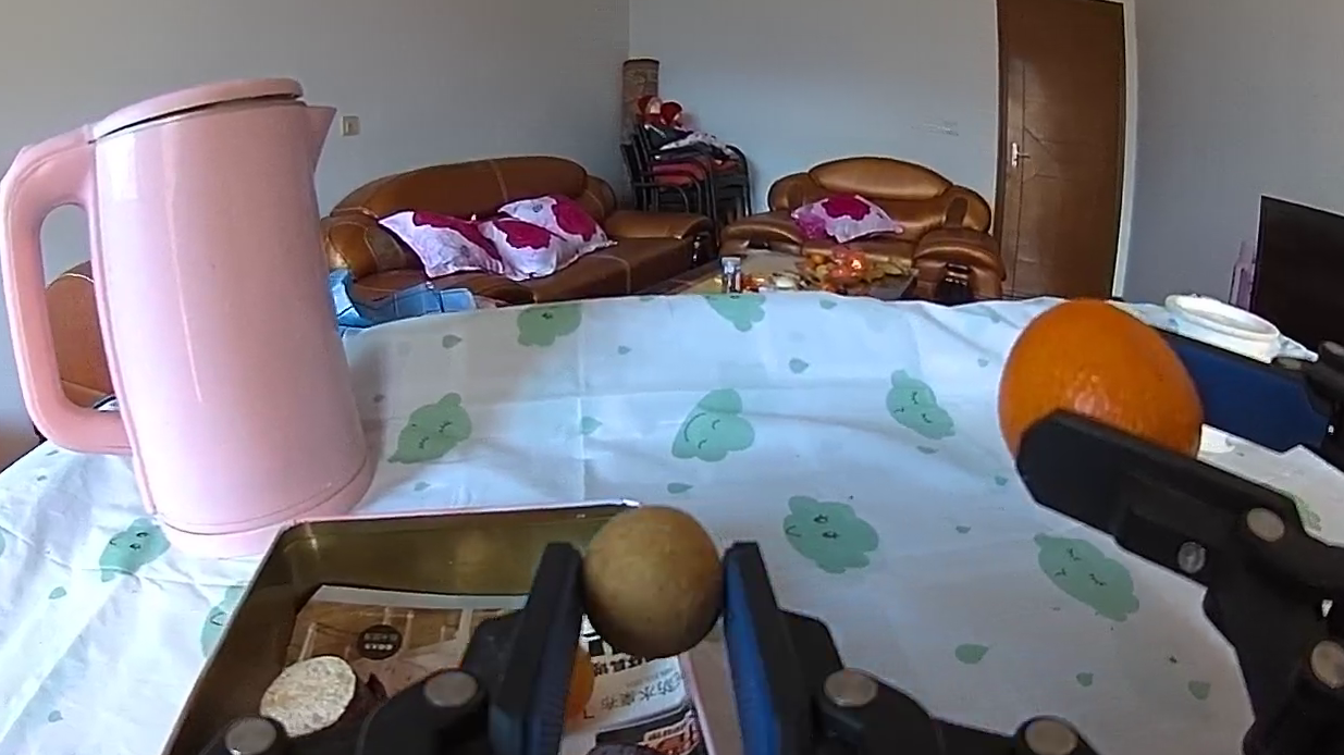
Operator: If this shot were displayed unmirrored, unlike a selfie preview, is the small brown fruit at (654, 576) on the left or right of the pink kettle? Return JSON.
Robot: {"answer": "right"}
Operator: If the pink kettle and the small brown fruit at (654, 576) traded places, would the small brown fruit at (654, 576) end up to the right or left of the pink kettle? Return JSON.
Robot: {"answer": "left"}
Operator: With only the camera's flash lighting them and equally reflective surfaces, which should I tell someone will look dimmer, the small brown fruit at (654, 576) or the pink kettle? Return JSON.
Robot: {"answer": "the pink kettle"}
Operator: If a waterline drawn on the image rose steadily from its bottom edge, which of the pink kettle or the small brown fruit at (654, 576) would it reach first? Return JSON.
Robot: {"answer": "the small brown fruit"}
